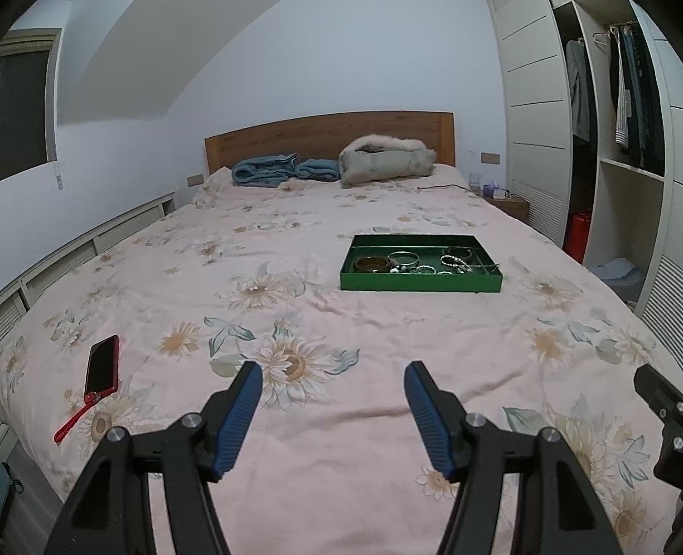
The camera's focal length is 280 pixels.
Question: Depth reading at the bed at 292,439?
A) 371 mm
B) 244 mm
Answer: B)

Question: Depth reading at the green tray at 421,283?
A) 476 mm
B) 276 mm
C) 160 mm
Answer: A)

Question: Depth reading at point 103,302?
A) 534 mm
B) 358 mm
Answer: A)

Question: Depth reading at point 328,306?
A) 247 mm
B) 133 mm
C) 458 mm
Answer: C)

